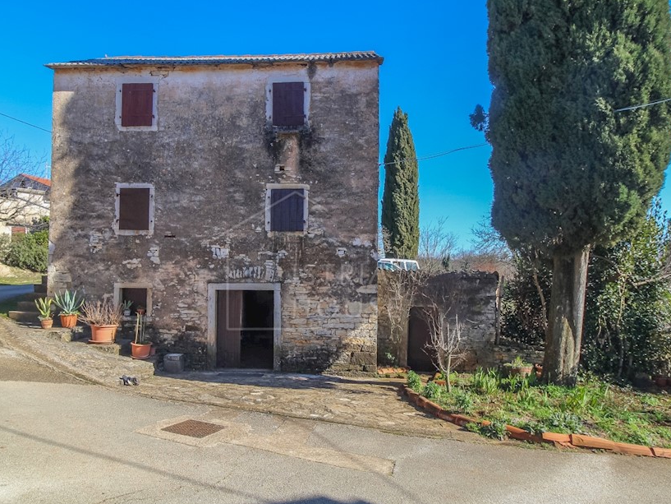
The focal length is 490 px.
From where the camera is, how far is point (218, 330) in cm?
1200

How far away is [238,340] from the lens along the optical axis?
12181 mm

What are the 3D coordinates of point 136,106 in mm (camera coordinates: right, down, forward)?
(-4855, -3533, 11807)

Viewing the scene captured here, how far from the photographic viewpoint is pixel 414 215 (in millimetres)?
24592

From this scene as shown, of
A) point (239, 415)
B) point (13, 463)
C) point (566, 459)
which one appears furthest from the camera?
point (239, 415)

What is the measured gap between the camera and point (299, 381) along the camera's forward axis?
10209mm

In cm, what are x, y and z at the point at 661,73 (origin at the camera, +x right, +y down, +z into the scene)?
(483, -264, 772)

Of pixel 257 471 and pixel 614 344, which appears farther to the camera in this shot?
pixel 614 344

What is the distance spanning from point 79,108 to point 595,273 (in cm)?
1216

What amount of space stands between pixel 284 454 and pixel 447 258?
19.0 meters

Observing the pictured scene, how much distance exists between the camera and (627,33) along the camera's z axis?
304 inches

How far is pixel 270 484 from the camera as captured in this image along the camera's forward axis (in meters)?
4.33

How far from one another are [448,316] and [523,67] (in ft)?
18.6

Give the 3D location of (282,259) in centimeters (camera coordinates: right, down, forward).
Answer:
(-127, 18, 1169)

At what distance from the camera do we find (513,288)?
39.1 feet

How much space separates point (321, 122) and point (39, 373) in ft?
25.8

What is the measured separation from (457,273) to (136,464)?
8.55 metres

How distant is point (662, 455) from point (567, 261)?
3.51 metres

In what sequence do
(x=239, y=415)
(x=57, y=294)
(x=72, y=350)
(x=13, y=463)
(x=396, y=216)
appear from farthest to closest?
(x=396, y=216) → (x=57, y=294) → (x=72, y=350) → (x=239, y=415) → (x=13, y=463)

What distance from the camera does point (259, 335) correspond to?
44.9ft

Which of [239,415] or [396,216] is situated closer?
[239,415]

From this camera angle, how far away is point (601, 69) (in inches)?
298

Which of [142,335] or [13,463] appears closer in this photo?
[13,463]
